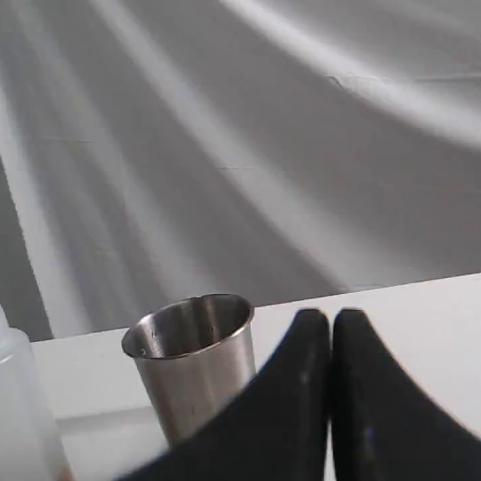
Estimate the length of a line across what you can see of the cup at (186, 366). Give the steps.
Actual size: about 7.5 cm
Edges: (145, 387), (251, 335)
Size in the image = sqrt((251 - 145)^2 + (387 - 335)^2) = 118 px
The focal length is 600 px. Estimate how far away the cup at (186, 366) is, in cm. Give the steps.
Distance = focal length * actual size / size in the image = 600 * 7.5 / 118 = 38.1 cm
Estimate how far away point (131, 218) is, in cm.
102.6
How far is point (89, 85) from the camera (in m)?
0.935
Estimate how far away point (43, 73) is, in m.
0.919
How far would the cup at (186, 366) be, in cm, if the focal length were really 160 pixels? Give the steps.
Distance = focal length * actual size / size in the image = 160 * 7.5 / 118 = 10.2 cm
